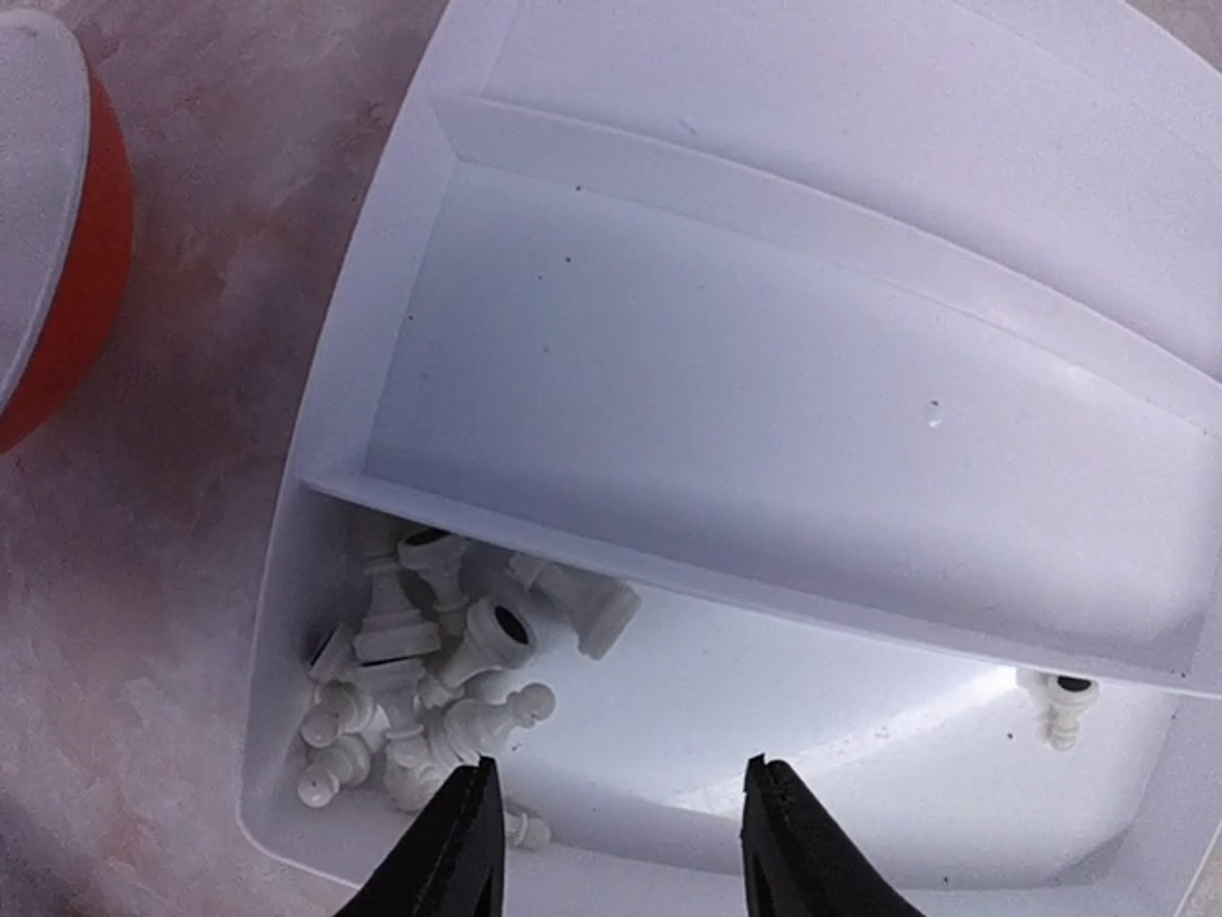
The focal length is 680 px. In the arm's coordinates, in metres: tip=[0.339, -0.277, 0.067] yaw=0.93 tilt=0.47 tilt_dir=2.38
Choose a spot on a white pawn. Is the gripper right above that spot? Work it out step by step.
White pawn: at (337, 765)
Spot straight below the gripper: (605, 681)
Error right in the picture ≈ -0.064 m
Error up in the picture ≈ -0.019 m
Picture right, in the arm's axes = (cos(yaw), sin(yaw)) = (cos(0.93), sin(0.93)) = (0.598, 0.802)
Picture up, in the arm's axes = (-sin(yaw), cos(yaw)) = (-0.802, 0.598)
Move = error right * picture right + error up * picture up = -0.064 * (0.598, 0.802) + (-0.019) * (-0.802, 0.598) = (-0.023, -0.063) m
Target = tip + move = (0.339, -0.277) + (-0.023, -0.063) = (0.316, -0.340) m
Length of the move = sqrt((-0.023)^2 + (-0.063)^2) = 0.067 m
Lined up (within 0.02 m)? 0.067 >= 0.02, so no
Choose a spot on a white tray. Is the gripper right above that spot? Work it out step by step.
White tray: at (799, 314)
Spot straight below the gripper: (605, 681)
Error right in the picture ≈ 0.047 m
Error up in the picture ≈ 0.085 m
Picture right, in the arm's axes = (cos(yaw), sin(yaw)) = (cos(0.93), sin(0.93)) = (0.598, 0.802)
Picture up, in the arm's axes = (-sin(yaw), cos(yaw)) = (-0.802, 0.598)
Move = error right * picture right + error up * picture up = 0.047 * (0.598, 0.802) + 0.085 * (-0.802, 0.598) = (-0.040, 0.089) m
Target = tip + move = (0.339, -0.277) + (-0.040, 0.089) = (0.299, -0.188) m
Length of the move = sqrt((-0.040)^2 + 0.089^2) = 0.098 m
Lined up (within 0.02 m)? 0.098 >= 0.02, so no
